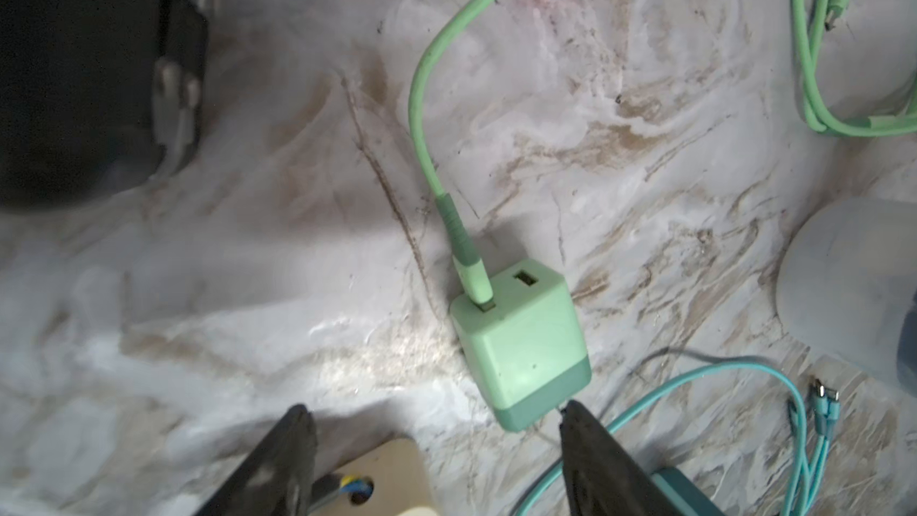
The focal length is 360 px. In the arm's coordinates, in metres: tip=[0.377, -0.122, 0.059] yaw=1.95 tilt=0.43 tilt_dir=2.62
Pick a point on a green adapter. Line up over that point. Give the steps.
Green adapter: pixel (520, 343)
Where the gripper would land: (396, 332)
Error right in the picture: about 0.038 m
Error up in the picture: about 0.002 m
Picture right, in the arm's axes = (cos(yaw), sin(yaw)) = (cos(1.95), sin(1.95)) = (-0.370, 0.929)
Picture up, in the arm's axes = (-sin(yaw), cos(yaw)) = (-0.929, -0.370)
Move = error right * picture right + error up * picture up = 0.038 * (-0.370, 0.929) + 0.002 * (-0.929, -0.370) = (-0.016, 0.035) m
New position = tip + move = (0.377, -0.122) + (-0.016, 0.035) = (0.361, -0.087) m
Distance to move = sqrt((-0.016)^2 + 0.035^2) = 0.038 m
Lined up before the move (within 0.02 m)? 0.038 >= 0.02, so no
